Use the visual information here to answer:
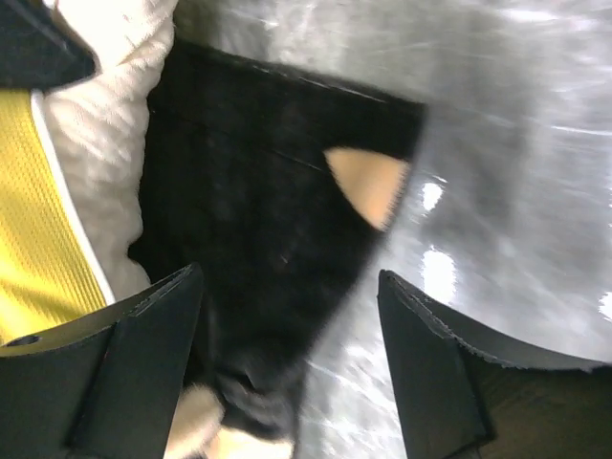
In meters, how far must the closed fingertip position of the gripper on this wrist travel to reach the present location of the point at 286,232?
0.061

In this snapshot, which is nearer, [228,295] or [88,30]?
[88,30]

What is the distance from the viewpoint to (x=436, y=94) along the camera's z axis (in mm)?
156

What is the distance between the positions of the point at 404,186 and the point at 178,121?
0.457 feet

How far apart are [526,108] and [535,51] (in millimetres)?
20

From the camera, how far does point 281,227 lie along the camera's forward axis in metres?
0.208

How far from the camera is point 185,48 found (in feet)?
0.689

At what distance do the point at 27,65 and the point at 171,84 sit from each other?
4.24 inches

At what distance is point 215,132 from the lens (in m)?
0.213

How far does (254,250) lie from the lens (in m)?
0.219

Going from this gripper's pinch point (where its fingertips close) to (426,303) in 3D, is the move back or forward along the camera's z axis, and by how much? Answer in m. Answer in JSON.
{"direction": "back", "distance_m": 0.045}

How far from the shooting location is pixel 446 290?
179 mm

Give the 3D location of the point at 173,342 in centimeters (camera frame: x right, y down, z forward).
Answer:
(-4.1, 3.5, 11.8)

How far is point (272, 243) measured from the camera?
0.213 meters

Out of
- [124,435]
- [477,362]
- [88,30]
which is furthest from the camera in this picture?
[88,30]

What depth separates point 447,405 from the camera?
0.077 m

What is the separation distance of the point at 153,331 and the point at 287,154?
0.397ft

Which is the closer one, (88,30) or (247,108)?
(88,30)

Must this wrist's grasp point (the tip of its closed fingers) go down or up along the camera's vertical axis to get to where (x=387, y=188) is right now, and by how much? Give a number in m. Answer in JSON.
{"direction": "up", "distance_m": 0.038}

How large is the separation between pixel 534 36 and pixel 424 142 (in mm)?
53

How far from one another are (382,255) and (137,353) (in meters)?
0.128

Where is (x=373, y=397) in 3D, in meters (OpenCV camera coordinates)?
(0.041, 0.098, 0.220)

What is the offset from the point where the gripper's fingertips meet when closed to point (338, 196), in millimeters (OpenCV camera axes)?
(23, -36, 41)

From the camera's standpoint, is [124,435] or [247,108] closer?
[124,435]

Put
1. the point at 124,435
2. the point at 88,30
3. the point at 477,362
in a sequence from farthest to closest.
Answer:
the point at 88,30 > the point at 124,435 > the point at 477,362

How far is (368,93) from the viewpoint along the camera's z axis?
0.169m

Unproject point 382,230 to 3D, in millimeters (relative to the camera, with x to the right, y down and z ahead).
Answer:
(38, -1, 186)
